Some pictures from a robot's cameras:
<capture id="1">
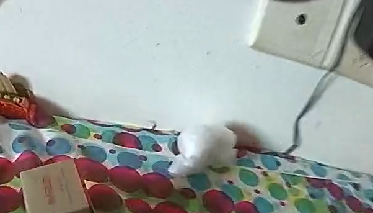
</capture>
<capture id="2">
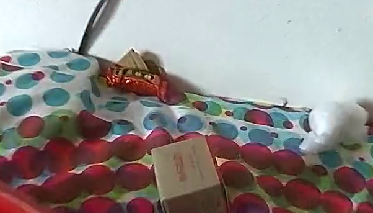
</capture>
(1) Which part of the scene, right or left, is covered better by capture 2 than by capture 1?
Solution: left
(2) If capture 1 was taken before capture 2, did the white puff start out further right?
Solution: no
